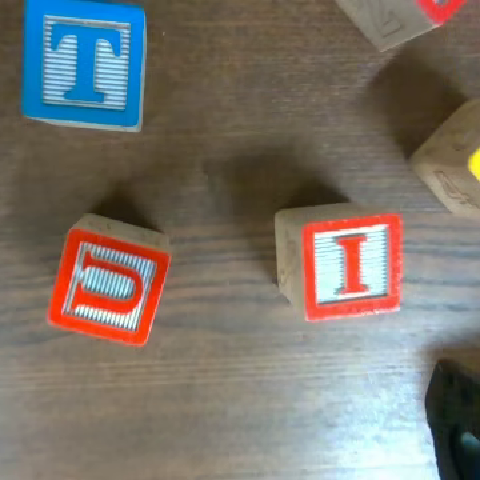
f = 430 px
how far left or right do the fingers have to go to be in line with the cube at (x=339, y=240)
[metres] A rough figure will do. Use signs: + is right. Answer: 0.05
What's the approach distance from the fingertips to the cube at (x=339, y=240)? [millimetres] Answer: 44
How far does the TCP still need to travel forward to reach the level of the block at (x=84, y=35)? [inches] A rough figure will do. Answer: 2
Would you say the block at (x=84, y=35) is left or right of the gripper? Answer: left
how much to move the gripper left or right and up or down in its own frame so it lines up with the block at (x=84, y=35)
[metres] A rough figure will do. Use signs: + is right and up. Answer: [-0.03, 0.07]
